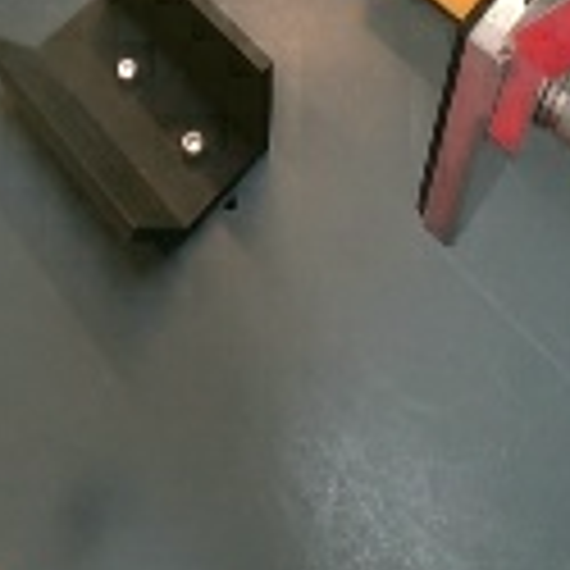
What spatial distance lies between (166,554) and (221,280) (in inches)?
3.71

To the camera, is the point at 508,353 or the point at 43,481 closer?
the point at 43,481

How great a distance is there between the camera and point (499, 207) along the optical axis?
351mm

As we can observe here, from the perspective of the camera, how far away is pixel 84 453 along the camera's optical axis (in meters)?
0.304

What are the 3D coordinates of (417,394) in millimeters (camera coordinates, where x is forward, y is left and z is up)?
(317, -57, -35)

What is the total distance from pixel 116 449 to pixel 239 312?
0.231 feet

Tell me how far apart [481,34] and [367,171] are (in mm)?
247

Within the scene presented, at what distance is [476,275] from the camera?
0.338 m

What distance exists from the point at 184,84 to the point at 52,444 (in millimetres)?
151

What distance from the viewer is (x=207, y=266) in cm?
33.6

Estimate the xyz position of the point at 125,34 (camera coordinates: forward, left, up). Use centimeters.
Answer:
(37.7, 8.7, 10.3)

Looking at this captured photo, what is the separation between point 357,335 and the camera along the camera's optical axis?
326 millimetres

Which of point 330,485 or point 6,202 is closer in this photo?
point 330,485

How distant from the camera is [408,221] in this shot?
0.347 meters

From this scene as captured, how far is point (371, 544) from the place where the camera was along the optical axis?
0.295 metres

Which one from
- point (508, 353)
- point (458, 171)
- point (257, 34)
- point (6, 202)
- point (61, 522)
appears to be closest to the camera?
point (458, 171)

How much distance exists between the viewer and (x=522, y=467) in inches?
12.09

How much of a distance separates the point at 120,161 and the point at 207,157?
4.3 cm

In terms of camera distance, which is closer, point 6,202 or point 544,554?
point 544,554

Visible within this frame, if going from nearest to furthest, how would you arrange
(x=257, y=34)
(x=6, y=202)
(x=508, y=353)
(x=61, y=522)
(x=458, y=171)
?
(x=458, y=171) → (x=61, y=522) → (x=508, y=353) → (x=6, y=202) → (x=257, y=34)

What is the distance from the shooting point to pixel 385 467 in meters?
0.305

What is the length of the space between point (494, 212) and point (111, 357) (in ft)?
0.621

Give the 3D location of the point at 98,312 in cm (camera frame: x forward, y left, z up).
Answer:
(32.6, 8.6, -0.9)
